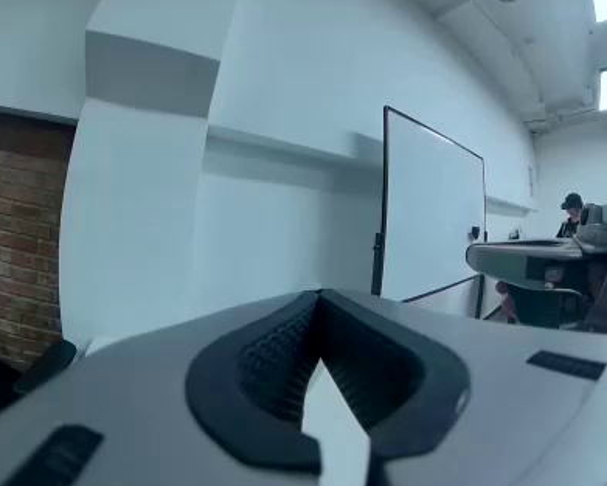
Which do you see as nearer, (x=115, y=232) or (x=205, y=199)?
(x=115, y=232)

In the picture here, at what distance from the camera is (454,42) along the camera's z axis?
5.018ft

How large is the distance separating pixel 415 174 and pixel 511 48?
8.207ft

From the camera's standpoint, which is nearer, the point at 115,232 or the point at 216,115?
the point at 115,232

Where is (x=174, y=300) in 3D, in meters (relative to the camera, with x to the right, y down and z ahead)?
(-0.402, 0.195, 0.710)

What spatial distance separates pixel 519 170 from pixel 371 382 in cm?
416.7

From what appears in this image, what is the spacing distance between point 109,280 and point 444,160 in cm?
161.8

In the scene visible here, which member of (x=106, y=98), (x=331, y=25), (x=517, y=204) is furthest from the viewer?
(x=517, y=204)

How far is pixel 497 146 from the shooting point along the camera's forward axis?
6.753 feet

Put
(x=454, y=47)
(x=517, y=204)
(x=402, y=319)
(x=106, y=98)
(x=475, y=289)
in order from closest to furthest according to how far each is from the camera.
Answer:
(x=402, y=319)
(x=106, y=98)
(x=454, y=47)
(x=475, y=289)
(x=517, y=204)

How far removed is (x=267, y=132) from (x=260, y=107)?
10.2 centimetres

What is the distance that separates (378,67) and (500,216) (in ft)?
8.479

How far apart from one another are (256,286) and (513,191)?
3.320 meters

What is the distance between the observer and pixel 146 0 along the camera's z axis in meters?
0.368

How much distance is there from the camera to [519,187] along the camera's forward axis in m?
2.571

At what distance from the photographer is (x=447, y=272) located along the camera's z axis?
4.138 feet

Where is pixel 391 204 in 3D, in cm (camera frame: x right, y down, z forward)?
(38.0, -15.6, 95.5)

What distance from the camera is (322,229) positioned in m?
1.163

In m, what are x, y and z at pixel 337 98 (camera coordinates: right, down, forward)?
(0.158, -0.660, 0.929)

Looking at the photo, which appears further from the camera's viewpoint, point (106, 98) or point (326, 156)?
point (326, 156)

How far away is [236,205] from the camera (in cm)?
94.8

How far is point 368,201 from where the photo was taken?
129.1 cm

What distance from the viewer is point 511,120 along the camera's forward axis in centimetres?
245.8
